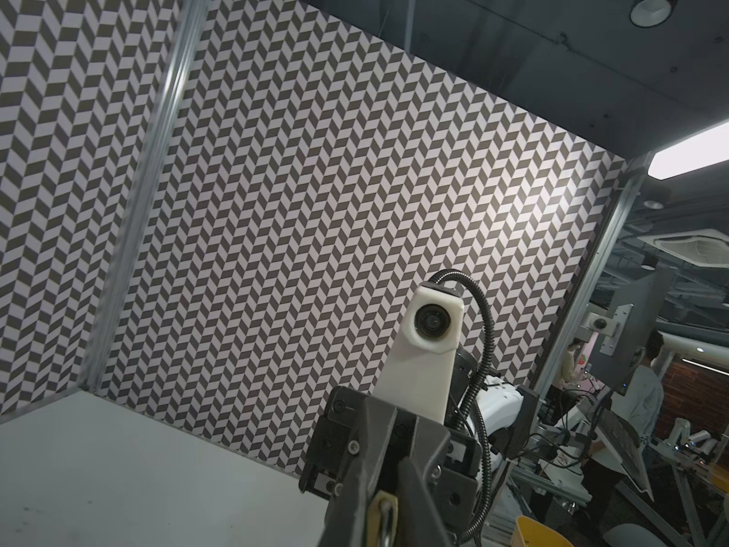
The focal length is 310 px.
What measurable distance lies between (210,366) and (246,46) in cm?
69.0

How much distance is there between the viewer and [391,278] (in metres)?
0.733

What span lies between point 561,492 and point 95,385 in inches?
59.26

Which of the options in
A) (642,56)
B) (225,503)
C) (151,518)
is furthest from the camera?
(642,56)

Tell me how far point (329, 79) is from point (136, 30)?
1.164 feet

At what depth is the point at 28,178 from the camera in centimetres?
52.8

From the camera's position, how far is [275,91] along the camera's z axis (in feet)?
2.365

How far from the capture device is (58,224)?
0.591 metres

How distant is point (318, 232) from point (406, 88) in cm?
35.9

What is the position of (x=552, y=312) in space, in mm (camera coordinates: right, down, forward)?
(455, 89, 713)

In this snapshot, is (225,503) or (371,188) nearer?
(225,503)

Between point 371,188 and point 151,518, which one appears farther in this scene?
point 371,188

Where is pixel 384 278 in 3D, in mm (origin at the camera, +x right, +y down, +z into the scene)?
(55, 16, 734)

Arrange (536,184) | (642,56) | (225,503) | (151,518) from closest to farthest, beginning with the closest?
1. (151,518)
2. (225,503)
3. (536,184)
4. (642,56)

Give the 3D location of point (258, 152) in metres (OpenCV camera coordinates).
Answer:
(-0.235, -0.252, 0.729)

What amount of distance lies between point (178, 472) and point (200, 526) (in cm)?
12.4

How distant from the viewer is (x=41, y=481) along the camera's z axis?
0.487 m

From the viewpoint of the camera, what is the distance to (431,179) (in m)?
0.717

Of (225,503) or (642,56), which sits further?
(642,56)

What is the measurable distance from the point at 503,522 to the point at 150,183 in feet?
3.855

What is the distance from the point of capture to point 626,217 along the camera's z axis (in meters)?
0.674

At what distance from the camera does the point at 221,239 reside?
2.437 feet

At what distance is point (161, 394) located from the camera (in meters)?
0.763
